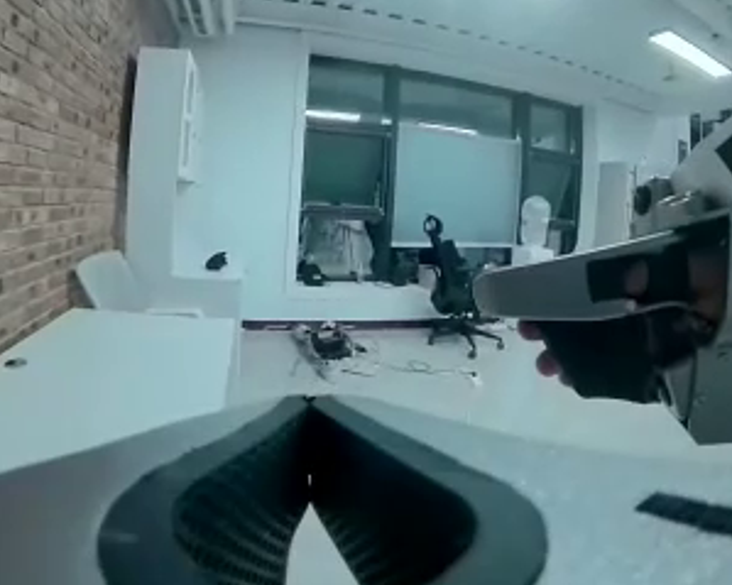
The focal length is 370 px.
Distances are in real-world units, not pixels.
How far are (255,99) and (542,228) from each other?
301.1 cm

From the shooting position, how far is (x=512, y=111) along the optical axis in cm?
400.0

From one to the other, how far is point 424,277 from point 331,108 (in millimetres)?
1956

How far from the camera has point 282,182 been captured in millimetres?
2984

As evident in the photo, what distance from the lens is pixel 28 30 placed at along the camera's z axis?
57.1 cm

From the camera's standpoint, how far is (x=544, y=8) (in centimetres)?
249.2

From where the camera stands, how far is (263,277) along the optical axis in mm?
3141

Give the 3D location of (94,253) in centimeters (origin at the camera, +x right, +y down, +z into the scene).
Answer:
(-116.6, -12.8, 133.2)

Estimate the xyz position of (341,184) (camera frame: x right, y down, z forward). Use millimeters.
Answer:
(-223, -1043, 3484)

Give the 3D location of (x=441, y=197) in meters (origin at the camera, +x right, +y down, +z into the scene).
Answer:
(0.830, -0.998, 3.883)

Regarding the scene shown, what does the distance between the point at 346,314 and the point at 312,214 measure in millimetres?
1011

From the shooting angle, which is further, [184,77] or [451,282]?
[451,282]

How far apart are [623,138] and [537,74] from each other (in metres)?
1.711

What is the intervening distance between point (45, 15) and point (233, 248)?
2.401m

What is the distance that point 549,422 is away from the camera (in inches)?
87.15

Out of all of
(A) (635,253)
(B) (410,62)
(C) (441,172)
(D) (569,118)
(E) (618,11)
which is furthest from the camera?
(D) (569,118)

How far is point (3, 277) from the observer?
707 millimetres

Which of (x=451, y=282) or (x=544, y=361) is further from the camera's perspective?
(x=451, y=282)

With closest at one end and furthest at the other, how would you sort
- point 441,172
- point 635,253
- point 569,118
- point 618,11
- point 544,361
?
point 635,253
point 544,361
point 618,11
point 441,172
point 569,118

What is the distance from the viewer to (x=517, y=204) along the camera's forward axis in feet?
13.913

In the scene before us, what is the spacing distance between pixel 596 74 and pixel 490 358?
147.37 inches

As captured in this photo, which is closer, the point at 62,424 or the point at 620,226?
the point at 62,424

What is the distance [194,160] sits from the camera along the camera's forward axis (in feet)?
6.788
